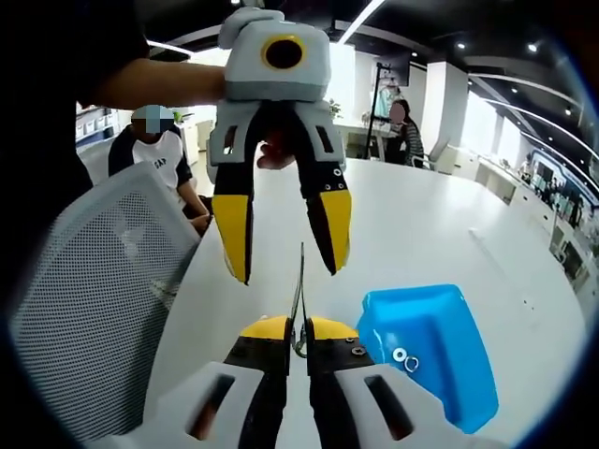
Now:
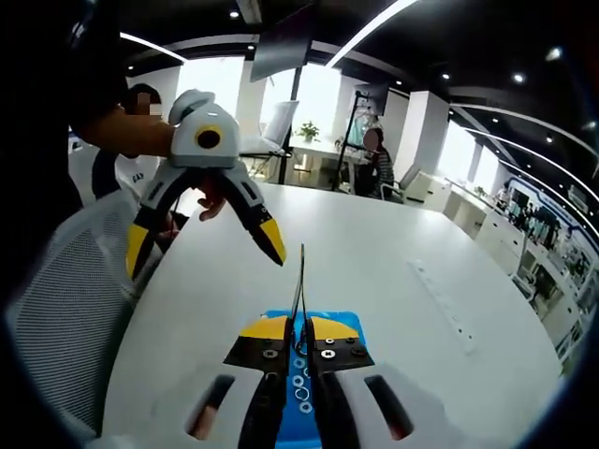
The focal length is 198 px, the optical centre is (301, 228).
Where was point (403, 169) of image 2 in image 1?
[430, 142]
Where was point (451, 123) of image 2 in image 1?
[471, 93]
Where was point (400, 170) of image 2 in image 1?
[427, 143]
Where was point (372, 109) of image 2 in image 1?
[395, 80]
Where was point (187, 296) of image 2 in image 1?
[241, 287]
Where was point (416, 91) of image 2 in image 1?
[433, 62]
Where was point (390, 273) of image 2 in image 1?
[458, 242]
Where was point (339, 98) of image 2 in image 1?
[356, 74]
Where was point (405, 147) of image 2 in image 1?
[428, 120]
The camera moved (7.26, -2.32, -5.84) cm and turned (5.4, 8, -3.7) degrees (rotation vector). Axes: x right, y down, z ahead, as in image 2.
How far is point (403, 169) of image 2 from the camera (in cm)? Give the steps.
Match in image 1: (430, 142)
Lens distortion: too large to triangulate
Estimated depth ~ 379.2 cm
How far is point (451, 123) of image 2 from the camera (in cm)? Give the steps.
Match in image 1: (471, 93)
Lens distortion: too large to triangulate
Estimated depth ~ 322.1 cm
